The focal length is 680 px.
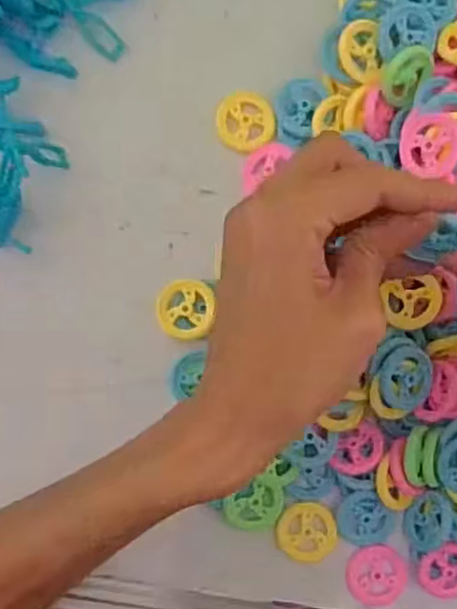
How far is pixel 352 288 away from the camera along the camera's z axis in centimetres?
24.5

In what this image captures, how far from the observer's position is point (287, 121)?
35.5cm

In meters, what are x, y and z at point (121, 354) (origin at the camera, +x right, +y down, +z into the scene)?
(-0.053, 0.027, 0.353)

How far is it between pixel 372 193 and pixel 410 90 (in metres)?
0.13

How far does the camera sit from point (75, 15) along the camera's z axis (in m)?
0.36

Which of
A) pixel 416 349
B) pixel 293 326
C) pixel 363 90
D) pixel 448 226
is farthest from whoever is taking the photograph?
pixel 363 90

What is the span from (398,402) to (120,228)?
162 millimetres

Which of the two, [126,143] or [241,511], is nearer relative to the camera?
[241,511]

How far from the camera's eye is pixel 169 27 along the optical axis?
369 mm

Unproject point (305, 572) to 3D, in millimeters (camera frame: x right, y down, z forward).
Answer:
(39, 136, 327)

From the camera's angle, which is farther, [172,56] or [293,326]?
[172,56]

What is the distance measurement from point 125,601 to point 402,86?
0.28 metres

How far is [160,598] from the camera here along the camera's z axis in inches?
12.67

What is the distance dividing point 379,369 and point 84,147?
0.596ft

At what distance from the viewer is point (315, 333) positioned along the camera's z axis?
232mm

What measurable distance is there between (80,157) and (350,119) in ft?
0.44

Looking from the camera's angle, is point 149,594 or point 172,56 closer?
point 149,594

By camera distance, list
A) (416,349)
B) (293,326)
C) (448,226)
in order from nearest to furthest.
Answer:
(293,326)
(448,226)
(416,349)

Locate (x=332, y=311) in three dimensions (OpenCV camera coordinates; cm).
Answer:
(3.6, 0.3, 23.3)

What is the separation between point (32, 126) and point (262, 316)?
0.585 feet

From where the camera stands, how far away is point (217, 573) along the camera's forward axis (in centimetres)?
32.7

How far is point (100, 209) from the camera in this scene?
0.36 meters

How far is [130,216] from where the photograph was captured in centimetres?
35.7
